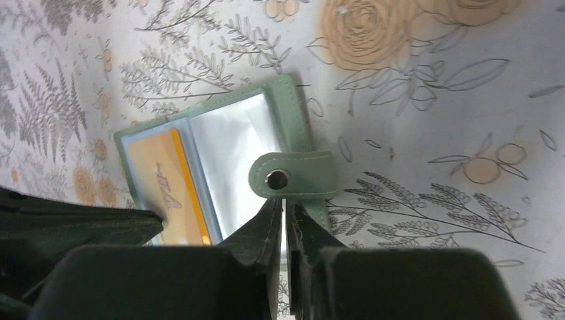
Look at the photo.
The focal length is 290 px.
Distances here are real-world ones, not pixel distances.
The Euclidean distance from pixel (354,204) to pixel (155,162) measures 5.3 inches.
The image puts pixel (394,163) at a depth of 5.0 inches.
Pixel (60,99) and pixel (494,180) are 13.3 inches apart.
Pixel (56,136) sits 11.2 inches from the camera.
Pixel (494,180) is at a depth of 4.3 inches.
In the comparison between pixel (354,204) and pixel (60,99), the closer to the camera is pixel (354,204).
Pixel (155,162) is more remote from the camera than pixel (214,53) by 1.1 inches.
